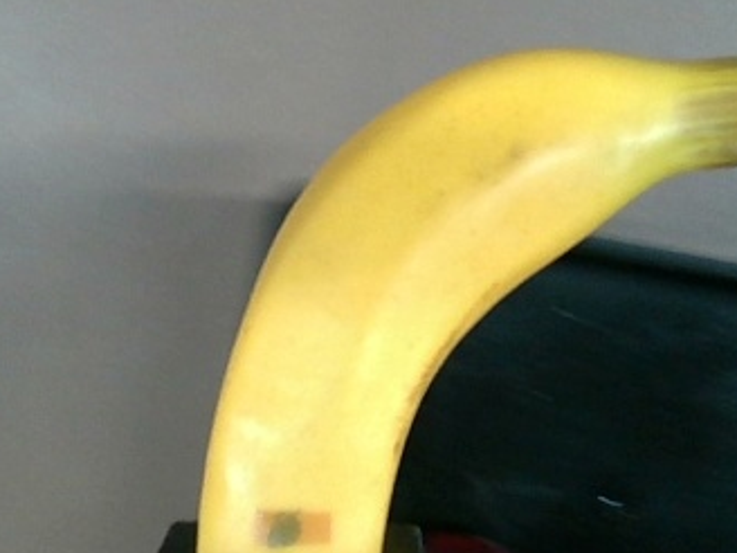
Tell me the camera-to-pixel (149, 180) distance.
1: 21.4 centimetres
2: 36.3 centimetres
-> 2
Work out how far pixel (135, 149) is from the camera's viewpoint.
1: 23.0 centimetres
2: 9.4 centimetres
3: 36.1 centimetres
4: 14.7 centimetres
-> 3
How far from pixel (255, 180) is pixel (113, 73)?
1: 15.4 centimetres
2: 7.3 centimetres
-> 2
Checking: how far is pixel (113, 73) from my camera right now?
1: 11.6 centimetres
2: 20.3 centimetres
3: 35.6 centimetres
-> 3
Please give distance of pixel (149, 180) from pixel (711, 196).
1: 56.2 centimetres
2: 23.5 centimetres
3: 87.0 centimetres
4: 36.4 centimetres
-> 2
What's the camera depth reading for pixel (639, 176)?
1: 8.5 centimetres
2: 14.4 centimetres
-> 2
